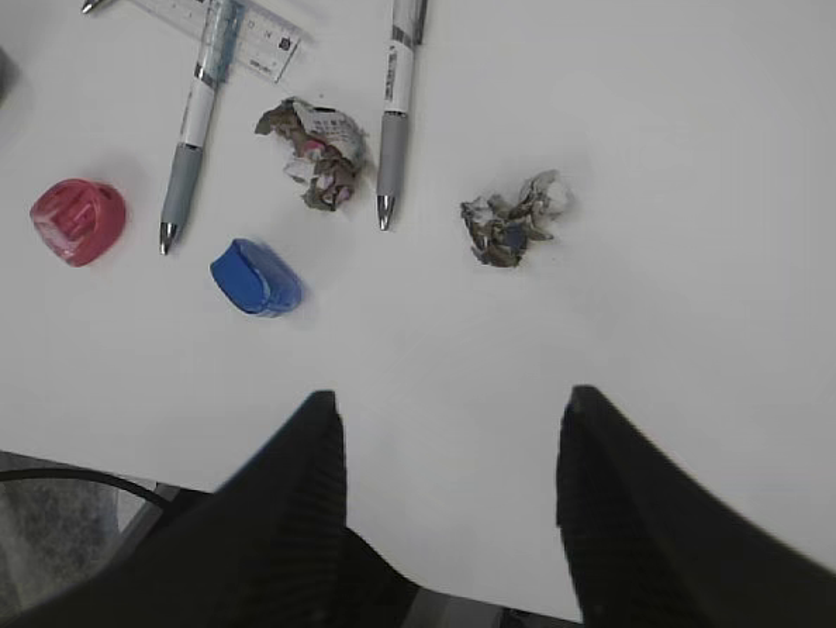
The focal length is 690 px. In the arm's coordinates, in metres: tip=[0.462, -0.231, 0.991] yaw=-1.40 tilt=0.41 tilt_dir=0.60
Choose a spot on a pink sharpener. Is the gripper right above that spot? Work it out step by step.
Pink sharpener: pixel (79, 213)
Going straight down, the gripper lands at: (515, 294)
Gap right in the picture ≈ -0.215 m
Gap up in the picture ≈ 0.038 m
Picture right, in the arm's axes = (cos(yaw), sin(yaw)) = (cos(-1.40), sin(-1.40)) = (0.170, -0.985)
Picture up, in the arm's axes = (-sin(yaw), cos(yaw)) = (0.985, 0.170)
Move = gap right * picture right + gap up * picture up = -0.215 * (0.170, -0.985) + 0.038 * (0.985, 0.170) = (0.001, 0.218) m
Target = tip + move = (0.462, -0.231) + (0.001, 0.218) = (0.463, -0.013) m
Distance to move = sqrt(0.001^2 + 0.218^2) = 0.218 m
Lined up (within 0.02 m)? 0.218 >= 0.02, so no
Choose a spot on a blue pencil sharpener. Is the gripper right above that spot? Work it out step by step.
Blue pencil sharpener: pixel (251, 275)
Going straight down, the gripper lands at: (515, 294)
Gap right in the picture ≈ -0.115 m
Gap up in the picture ≈ 0.010 m
Picture right, in the arm's axes = (cos(yaw), sin(yaw)) = (cos(-1.40), sin(-1.40)) = (0.170, -0.985)
Picture up, in the arm's axes = (-sin(yaw), cos(yaw)) = (0.985, 0.170)
Move = gap right * picture right + gap up * picture up = -0.115 * (0.170, -0.985) + 0.010 * (0.985, 0.170) = (-0.010, 0.115) m
Target = tip + move = (0.462, -0.231) + (-0.010, 0.115) = (0.452, -0.116) m
Distance to move = sqrt((-0.010)^2 + 0.115^2) = 0.115 m
Lined up (within 0.02 m)? 0.115 >= 0.02, so no
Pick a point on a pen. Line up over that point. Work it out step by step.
Pen: pixel (399, 89)
Going straight down, the gripper lands at: (515, 294)
Gap right in the picture ≈ -0.055 m
Gap up in the picture ≈ 0.096 m
Picture right, in the arm's axes = (cos(yaw), sin(yaw)) = (cos(-1.40), sin(-1.40)) = (0.170, -0.985)
Picture up, in the arm's axes = (-sin(yaw), cos(yaw)) = (0.985, 0.170)
Move = gap right * picture right + gap up * picture up = -0.055 * (0.170, -0.985) + 0.096 * (0.985, 0.170) = (0.085, 0.070) m
Target = tip + move = (0.462, -0.231) + (0.085, 0.070) = (0.547, -0.161) m
Distance to move = sqrt(0.085^2 + 0.070^2) = 0.110 m
Lined up to begin with (within 0.02 m)? 0.110 >= 0.02, so no
